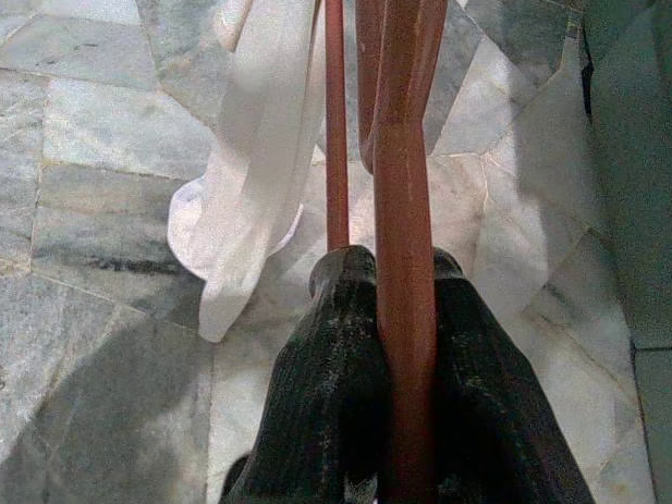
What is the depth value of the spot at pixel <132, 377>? 62.1cm
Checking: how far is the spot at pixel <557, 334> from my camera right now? 76.5cm
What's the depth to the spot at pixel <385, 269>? 6.6cm
